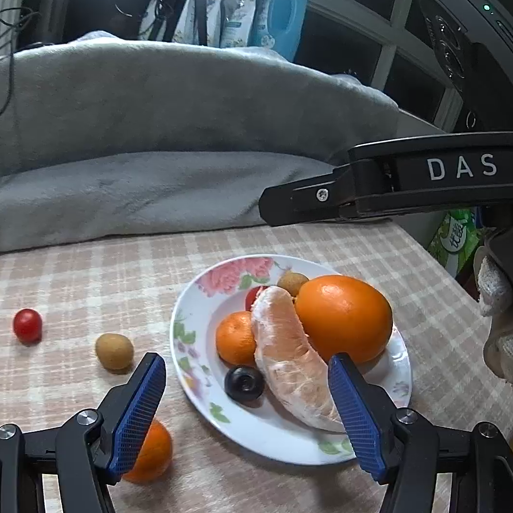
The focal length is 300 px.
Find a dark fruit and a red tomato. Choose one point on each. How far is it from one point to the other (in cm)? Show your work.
Dark fruit: at (243, 382), depth ≈ 16.8 cm
Red tomato: at (27, 324), depth ≈ 17.2 cm
Gap in the image plane ≈ 15.9 cm
Depth gap = 17.2 - 16.8 = 0.4 cm
Straight-line distance = sqrt(gap in the image plane^2 + depth gap^2) = sqrt(15.9^2 + 0.4^2) = 15.9 cm
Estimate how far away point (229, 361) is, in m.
0.192
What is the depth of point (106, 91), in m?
0.230
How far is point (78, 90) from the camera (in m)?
0.215
